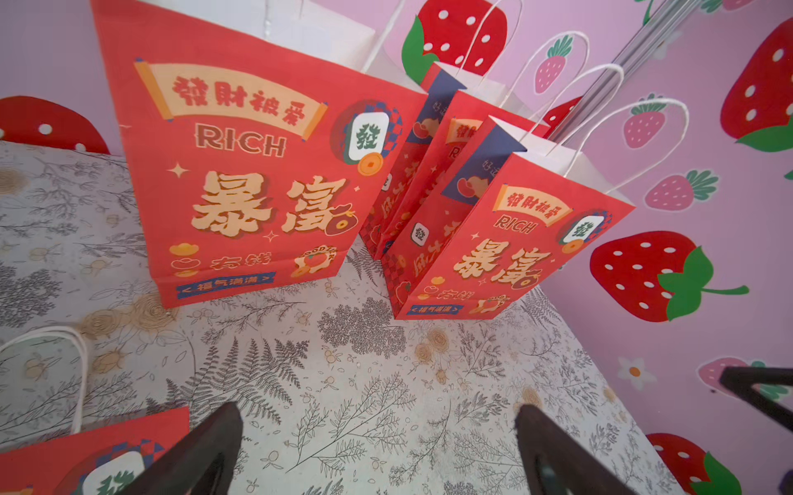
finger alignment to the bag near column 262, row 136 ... Left by 8.9 cm, up by 7.0 cm
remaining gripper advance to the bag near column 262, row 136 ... 15.1 cm
